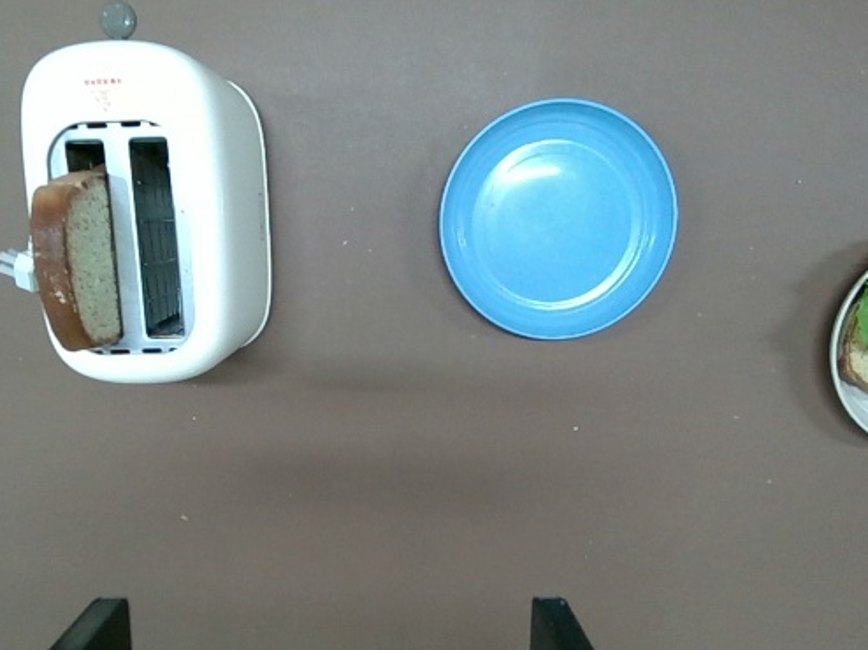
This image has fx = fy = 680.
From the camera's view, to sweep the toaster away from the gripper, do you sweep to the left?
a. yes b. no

a.

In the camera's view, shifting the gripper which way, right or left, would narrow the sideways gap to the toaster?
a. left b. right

a.

